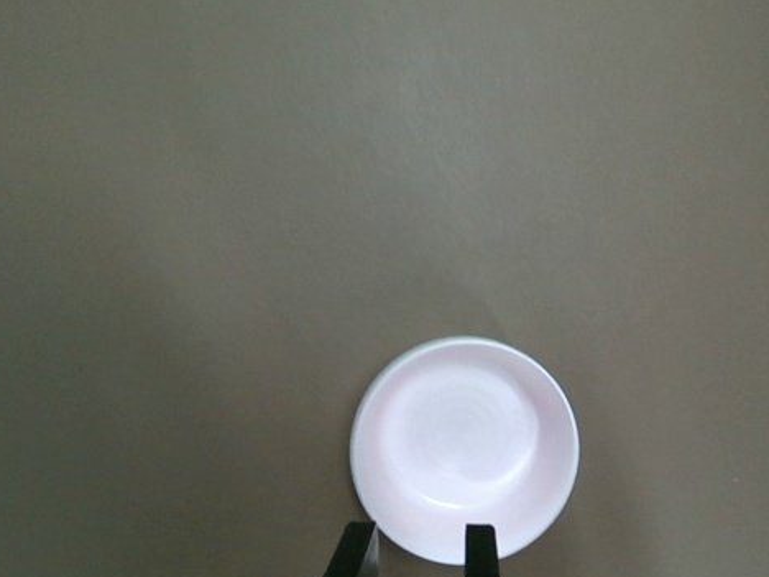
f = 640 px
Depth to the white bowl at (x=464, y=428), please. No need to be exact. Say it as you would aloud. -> thirty-seven centimetres
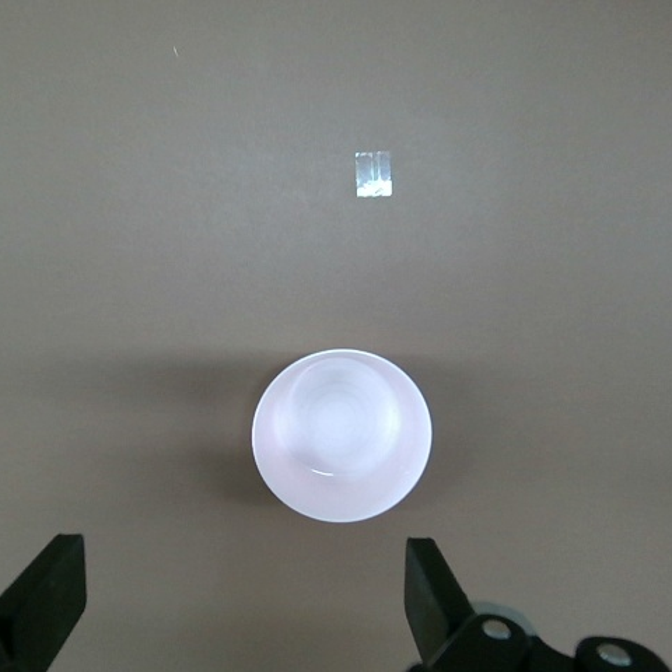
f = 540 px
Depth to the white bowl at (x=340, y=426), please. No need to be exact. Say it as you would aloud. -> forty centimetres
